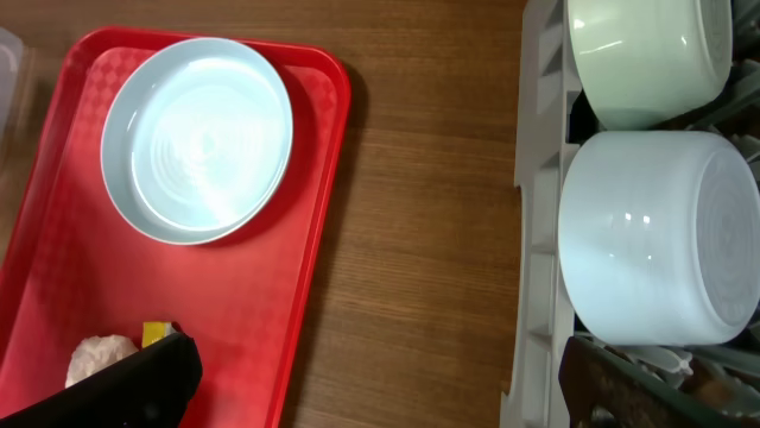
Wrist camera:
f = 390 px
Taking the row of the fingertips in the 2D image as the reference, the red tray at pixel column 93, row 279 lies above it.
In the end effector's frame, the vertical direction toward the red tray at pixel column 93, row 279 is down.
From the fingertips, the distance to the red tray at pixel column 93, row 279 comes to 0.37 meters.
